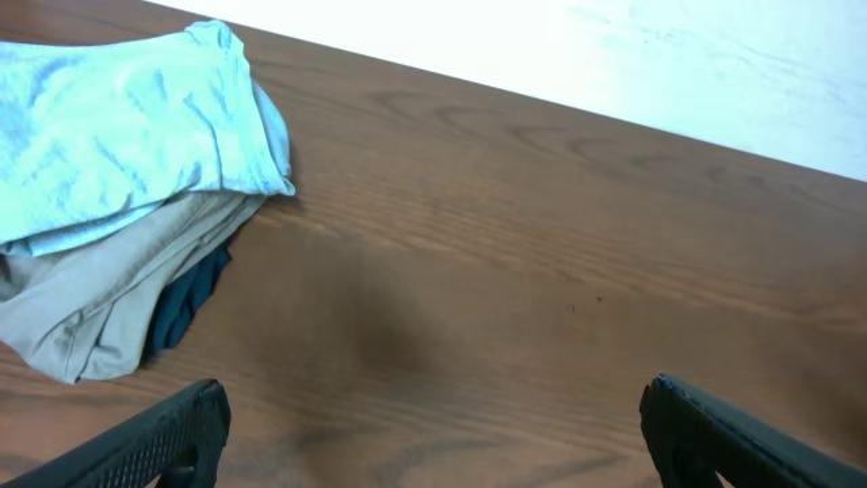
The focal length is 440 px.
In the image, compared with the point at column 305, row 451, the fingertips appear higher.
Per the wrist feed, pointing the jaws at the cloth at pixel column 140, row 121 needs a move up.
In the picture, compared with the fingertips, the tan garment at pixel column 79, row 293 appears higher.
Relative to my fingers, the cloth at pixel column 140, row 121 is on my left.
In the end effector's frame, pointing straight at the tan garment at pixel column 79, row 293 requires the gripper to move down.
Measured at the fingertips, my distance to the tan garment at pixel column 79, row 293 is 32.3 centimeters.
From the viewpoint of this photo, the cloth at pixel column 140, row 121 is 32.1 centimeters away.
